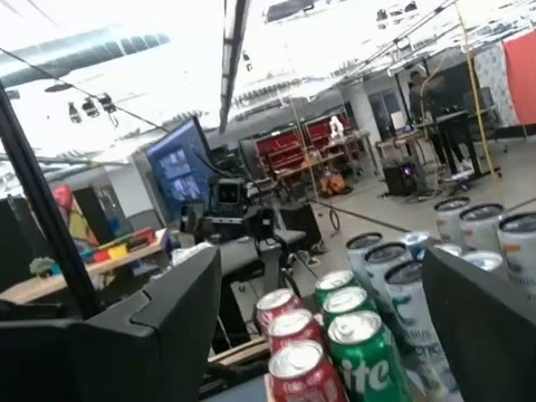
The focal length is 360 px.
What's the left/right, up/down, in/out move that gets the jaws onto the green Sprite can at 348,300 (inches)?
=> The displacement from the fingertips to the green Sprite can at 348,300 in the end-effector frame is 2.1 in to the right, 7.9 in down and 10.3 in forward.
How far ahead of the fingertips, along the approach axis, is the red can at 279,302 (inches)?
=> Measured along the approach axis, the fingertips are short of the red can at 279,302 by 12.5 in.
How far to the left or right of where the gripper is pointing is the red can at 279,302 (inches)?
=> The arm's lateral step to align the jaws with the red can at 279,302 is 1.2 in to the left.
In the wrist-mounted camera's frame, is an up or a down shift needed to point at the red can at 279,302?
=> For pointing at the red can at 279,302, the required shift in the wrist image is down.
